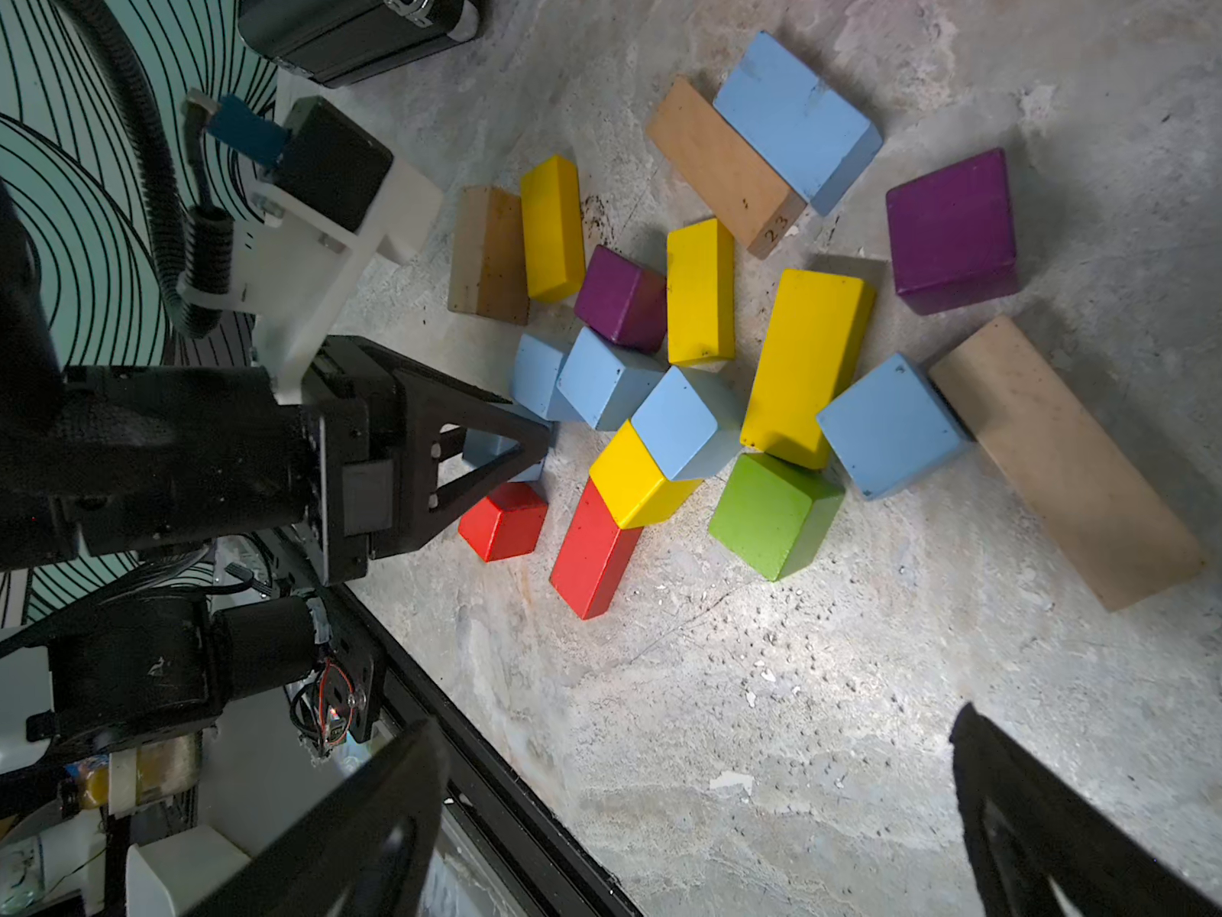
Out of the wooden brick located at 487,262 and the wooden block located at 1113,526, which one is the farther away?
the wooden brick
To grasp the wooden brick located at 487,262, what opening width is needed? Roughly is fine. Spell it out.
thirty-seven millimetres
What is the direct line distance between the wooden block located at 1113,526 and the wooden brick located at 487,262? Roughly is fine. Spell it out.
two hundred sixty-six millimetres
